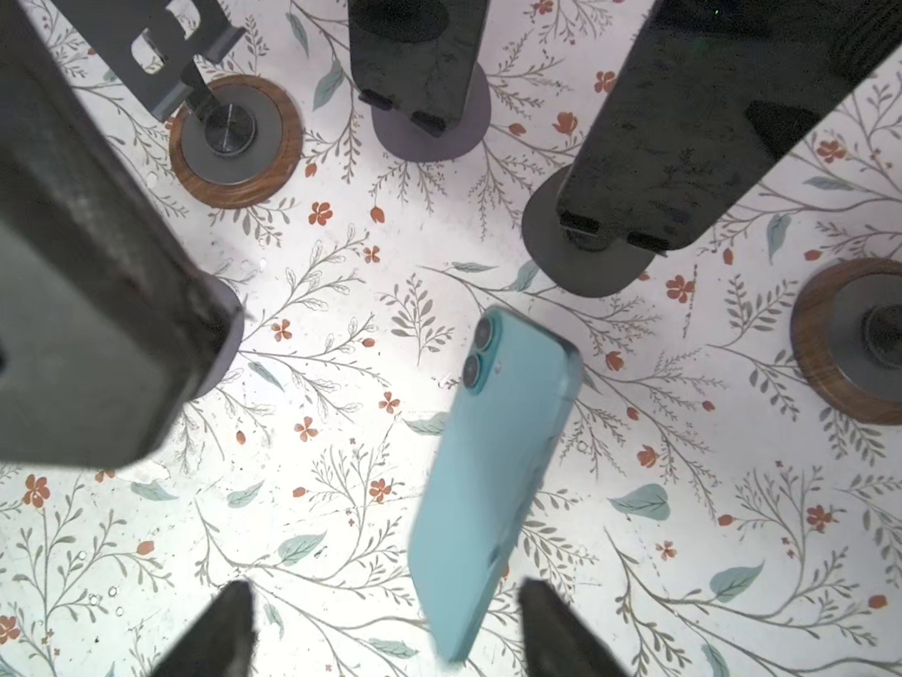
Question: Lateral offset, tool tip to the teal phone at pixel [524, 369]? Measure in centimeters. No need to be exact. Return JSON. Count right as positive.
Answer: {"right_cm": 6}

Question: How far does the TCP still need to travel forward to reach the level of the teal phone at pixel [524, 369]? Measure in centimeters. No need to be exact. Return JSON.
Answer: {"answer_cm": 9}

